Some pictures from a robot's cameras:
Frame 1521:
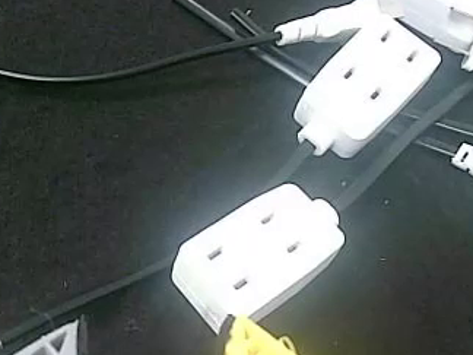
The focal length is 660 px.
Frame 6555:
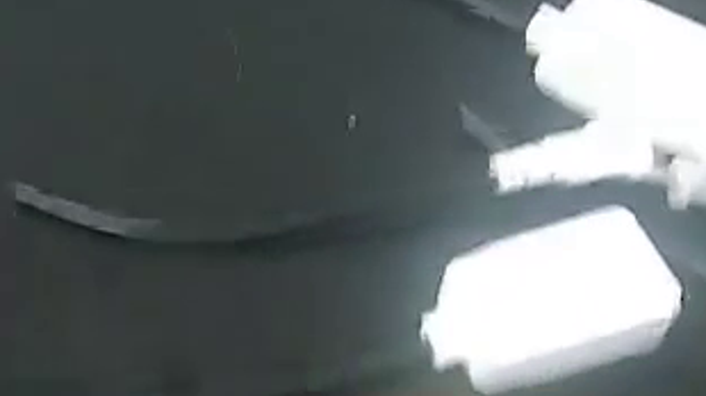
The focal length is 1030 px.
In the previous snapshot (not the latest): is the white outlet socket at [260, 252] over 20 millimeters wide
Yes.
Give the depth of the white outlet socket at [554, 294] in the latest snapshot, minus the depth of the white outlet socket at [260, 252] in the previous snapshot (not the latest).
36 millimeters.
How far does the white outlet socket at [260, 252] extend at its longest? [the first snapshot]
About 56 millimeters.
